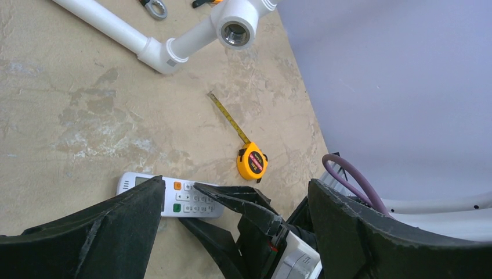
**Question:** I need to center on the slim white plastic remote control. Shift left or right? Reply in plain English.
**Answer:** With respect to the fingers, the slim white plastic remote control is located on the left.

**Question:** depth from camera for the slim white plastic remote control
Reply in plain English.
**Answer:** The distance from the camera to the slim white plastic remote control is 30.9cm.

